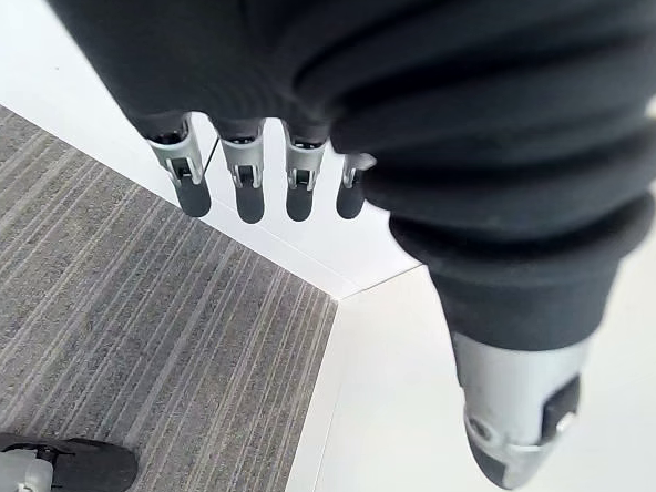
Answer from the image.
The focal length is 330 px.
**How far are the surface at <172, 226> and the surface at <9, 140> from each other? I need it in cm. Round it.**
27

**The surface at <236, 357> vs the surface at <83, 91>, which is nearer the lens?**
surface at <83, 91>

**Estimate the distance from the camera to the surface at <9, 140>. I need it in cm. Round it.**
55

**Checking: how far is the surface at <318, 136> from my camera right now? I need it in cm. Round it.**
14

